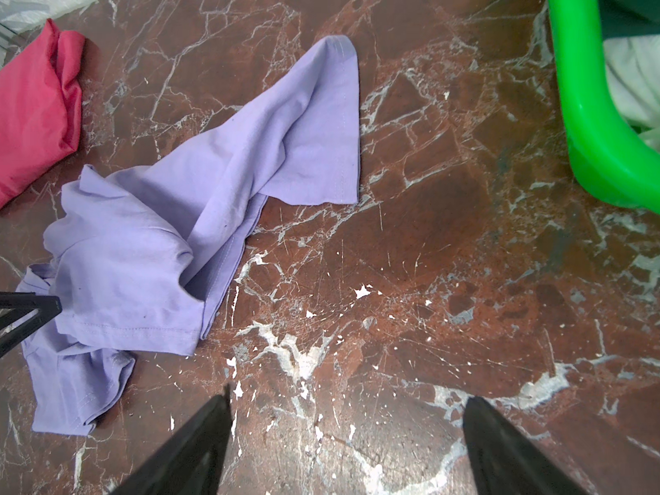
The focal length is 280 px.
**Question:** Is the spot at (236, 168) less than 7 inches from the camera?
**Answer:** No

**Question:** Find the depth of the spot at (245, 298). (Unit: inches)
**Answer:** It's about 10.6 inches away.

**Question:** Pick the nearer of the spot at (227, 267) and the spot at (428, 380).
**Answer:** It's the spot at (428, 380).

**Question:** Tell me the distance from the viewpoint to the spot at (489, 187). (Unit: inches)
**Answer:** The camera is 7.9 inches from the spot at (489, 187).

**Question:** Give me the depth of the spot at (318, 324). (Unit: inches)
**Answer:** The depth is 9.3 inches.

**Question:** Camera distance of the spot at (592, 214)? (Unit: inches)
**Answer:** That's 6.9 inches.

